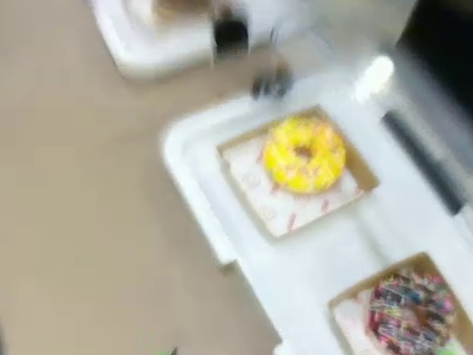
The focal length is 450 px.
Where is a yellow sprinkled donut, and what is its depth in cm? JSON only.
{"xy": [303, 150], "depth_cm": 50.9}
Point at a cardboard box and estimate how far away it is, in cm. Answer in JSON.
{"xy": [278, 210], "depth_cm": 50.3}
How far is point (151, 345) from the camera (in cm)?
43.1
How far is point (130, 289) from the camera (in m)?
0.45
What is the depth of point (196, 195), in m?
0.47
